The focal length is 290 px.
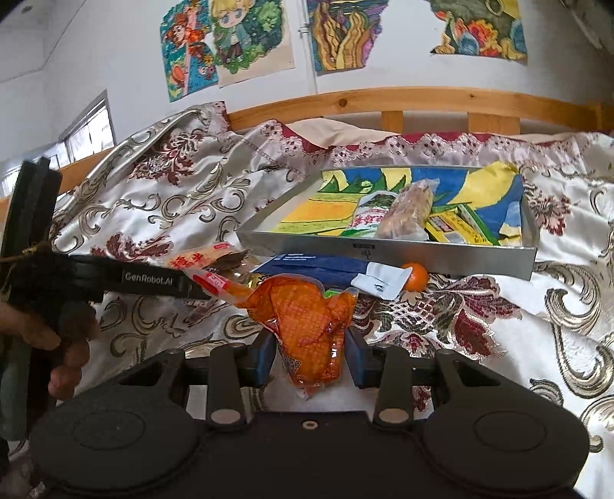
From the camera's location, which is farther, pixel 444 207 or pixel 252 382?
pixel 444 207

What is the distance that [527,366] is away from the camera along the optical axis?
0.131 metres

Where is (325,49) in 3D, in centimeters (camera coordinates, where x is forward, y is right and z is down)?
(56.3, 3.7, -53.2)

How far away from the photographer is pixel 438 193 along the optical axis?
40.4 centimetres

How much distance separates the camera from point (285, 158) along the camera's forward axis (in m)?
0.546

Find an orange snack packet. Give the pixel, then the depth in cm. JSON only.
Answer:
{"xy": [307, 326], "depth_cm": 13.1}

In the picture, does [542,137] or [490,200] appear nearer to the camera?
[490,200]

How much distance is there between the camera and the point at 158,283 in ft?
0.559

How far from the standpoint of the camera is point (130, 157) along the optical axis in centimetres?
47.6

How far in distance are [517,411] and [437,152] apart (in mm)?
489

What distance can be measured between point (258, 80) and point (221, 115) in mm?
151

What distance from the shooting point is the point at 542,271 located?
198 mm

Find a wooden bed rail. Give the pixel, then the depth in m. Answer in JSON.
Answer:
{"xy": [384, 104], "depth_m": 0.534}

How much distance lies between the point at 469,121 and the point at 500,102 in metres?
0.088

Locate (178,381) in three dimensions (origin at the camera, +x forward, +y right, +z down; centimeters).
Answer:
(7.1, -3.8, 3.3)

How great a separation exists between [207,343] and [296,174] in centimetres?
45.2

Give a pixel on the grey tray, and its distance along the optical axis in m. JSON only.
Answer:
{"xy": [384, 251], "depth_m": 0.268}

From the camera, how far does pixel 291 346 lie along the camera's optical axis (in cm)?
12.7

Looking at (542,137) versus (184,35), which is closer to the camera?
(542,137)

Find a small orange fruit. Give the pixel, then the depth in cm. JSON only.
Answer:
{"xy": [416, 276], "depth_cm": 23.7}

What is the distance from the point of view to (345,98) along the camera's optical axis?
56.2 centimetres
